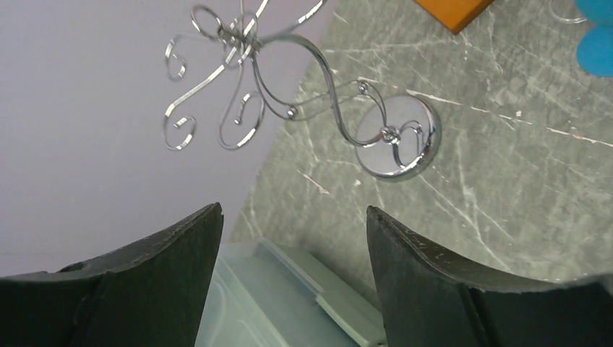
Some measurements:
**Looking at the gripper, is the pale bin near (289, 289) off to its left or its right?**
Left.

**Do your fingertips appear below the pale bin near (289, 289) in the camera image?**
No.

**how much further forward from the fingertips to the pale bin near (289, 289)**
6.9 cm.

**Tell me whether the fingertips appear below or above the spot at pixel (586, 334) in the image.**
Above.

